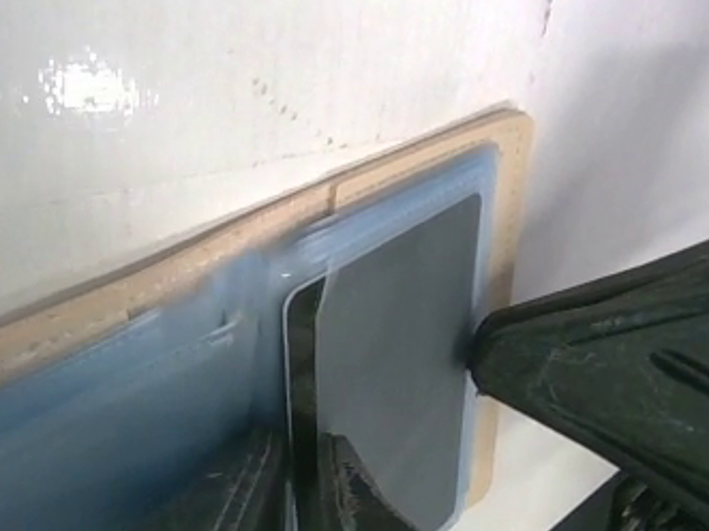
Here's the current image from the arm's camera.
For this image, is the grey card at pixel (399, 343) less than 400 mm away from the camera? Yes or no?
yes
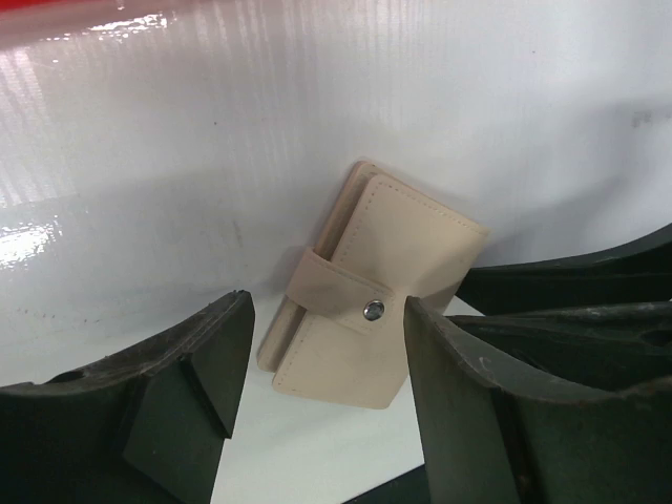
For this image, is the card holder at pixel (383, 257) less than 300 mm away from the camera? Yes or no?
yes
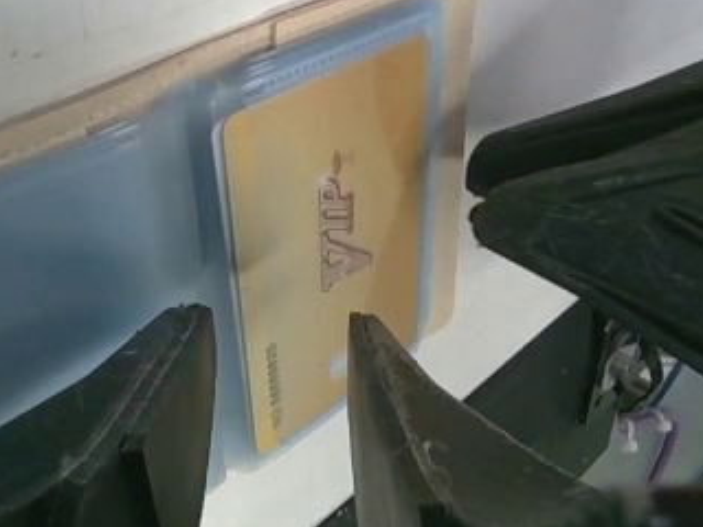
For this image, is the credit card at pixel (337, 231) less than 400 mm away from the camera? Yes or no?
yes
